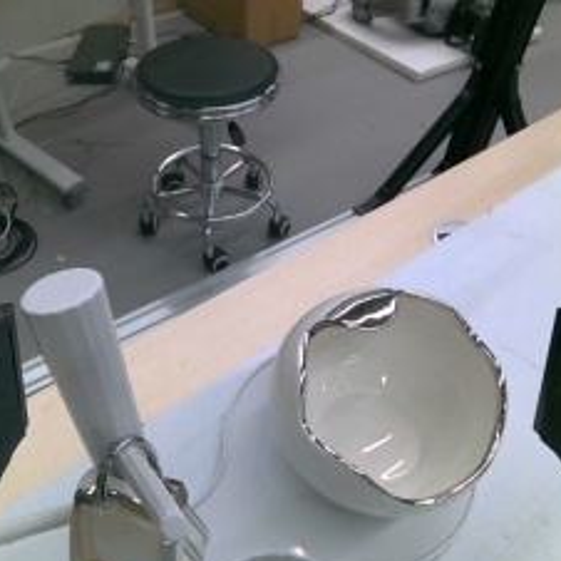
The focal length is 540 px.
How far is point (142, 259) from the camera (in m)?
1.42
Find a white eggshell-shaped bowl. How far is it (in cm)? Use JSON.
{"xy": [388, 378], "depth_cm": 36.3}
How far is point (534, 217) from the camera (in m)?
0.53
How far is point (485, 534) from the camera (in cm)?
33.5
